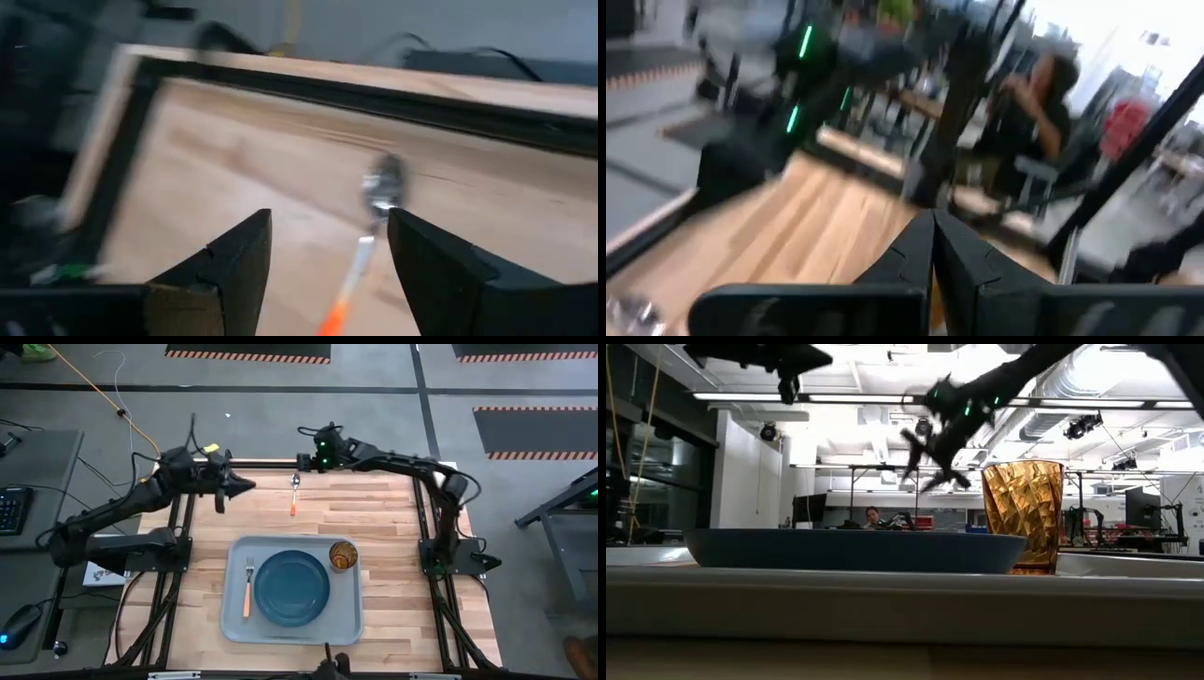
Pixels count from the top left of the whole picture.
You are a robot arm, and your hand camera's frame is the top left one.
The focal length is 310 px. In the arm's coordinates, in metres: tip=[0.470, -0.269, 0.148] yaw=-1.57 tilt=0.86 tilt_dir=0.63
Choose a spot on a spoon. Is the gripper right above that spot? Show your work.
Spoon: pixel (375, 216)
Spot straight below the gripper: (431, 242)
Error right in the image ≈ -0.041 m
Error up in the image ≈ 0.022 m
Image right, in the arm's axes = (cos(yaw), sin(yaw)) = (cos(-1.57), sin(-1.57)) = (0.001, -1.000)
Image up, in the arm's axes = (-sin(yaw), cos(yaw)) = (1.000, 0.001)
Move = error right × image right + error up × image up = -0.041 × (0.001, -1.000) + 0.022 × (1.000, 0.001) = (0.022, 0.041) m
Target = tip + move = (0.470, -0.269) + (0.022, 0.041) = (0.492, -0.228) m
Length of the move = √(0.022² + 0.041²) = 0.047 m
Lined up (within 0.02 m)? 0.047 ≥ 0.02, so no
